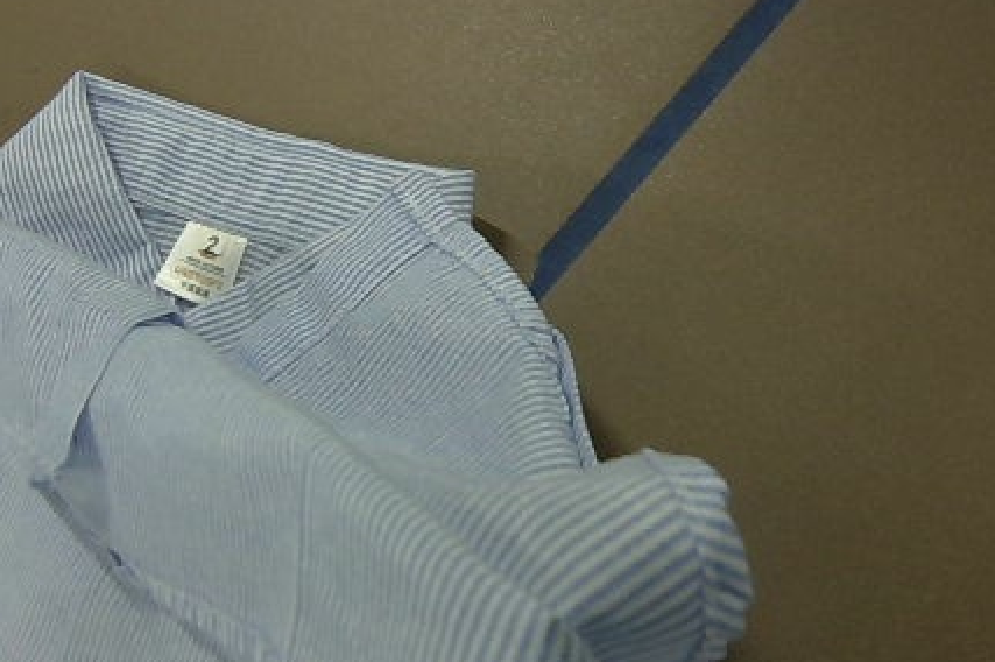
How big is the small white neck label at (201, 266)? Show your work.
Real span ≈ 2.5 cm
Edge pixels: (185, 299), (220, 228)
Span in pixels = sqrt((220 - 185)^2 + (299 - 228)^2) = 79 px
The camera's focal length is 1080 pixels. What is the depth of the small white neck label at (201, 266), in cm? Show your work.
Distance = focal length * real span / span in pixels = 1080 * 2.5 / 79 = 34.2 cm
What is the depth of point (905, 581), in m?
0.25
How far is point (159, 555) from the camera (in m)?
0.28
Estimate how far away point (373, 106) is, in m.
0.34
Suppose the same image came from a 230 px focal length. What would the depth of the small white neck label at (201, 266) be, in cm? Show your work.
Distance = focal length * real span / span in pixels = 230 * 2.5 / 79 = 7.3 cm
